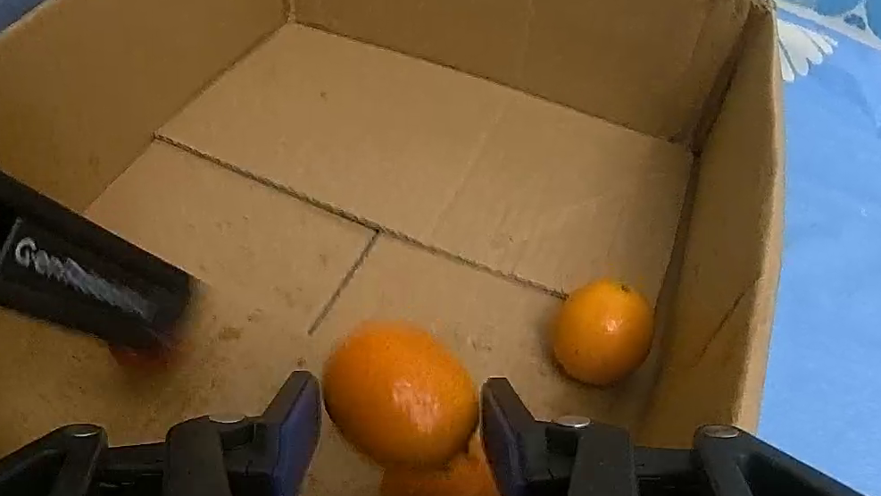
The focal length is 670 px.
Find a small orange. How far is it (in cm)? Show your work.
Position in the image: (603, 332)
Opposite edges: (572, 381), (630, 286)
Size in the image = √((630 - 572)² + (381 - 286)²) = 111 px
Real size ≈ 4.1 cm
Distance = focal length × real size / size in the image = 670 × 4.1 / 111 = 24.7 cm
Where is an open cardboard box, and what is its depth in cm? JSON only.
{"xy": [755, 208], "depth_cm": 18.6}
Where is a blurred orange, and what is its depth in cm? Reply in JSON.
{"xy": [400, 392], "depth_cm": 12.8}
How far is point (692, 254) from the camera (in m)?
0.261
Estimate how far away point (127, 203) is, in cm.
30.5
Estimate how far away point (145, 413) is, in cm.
23.2
